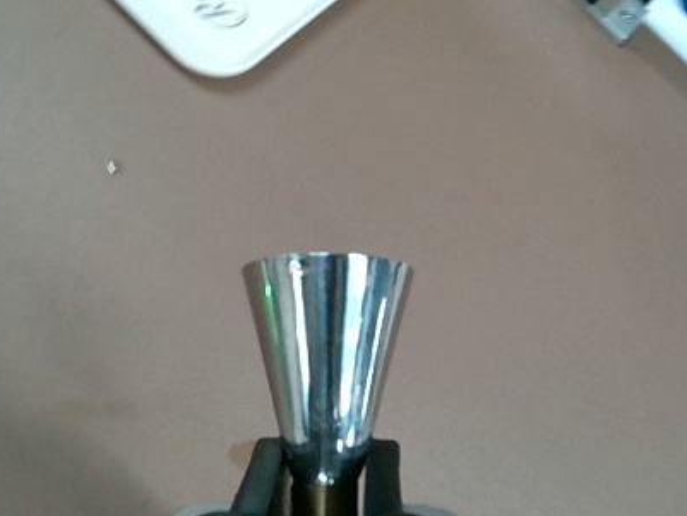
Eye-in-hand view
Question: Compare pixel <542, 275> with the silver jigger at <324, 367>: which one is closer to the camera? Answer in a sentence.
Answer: Of the silver jigger at <324, 367> and pixel <542, 275>, the one nearer the lens is the silver jigger at <324, 367>.

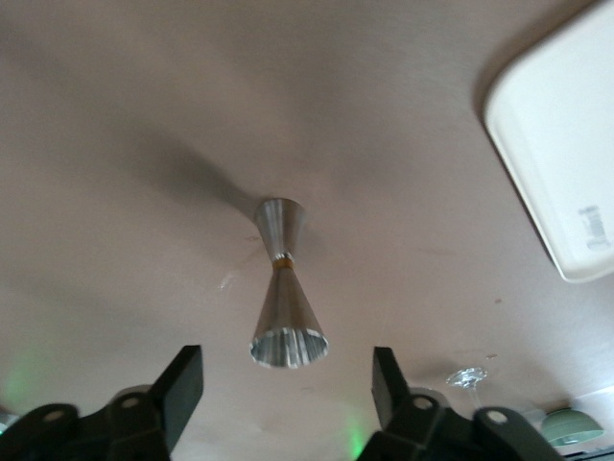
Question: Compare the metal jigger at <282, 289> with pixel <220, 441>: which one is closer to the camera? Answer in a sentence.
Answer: Of pixel <220, 441> and the metal jigger at <282, 289>, the one nearer the lens is the metal jigger at <282, 289>.

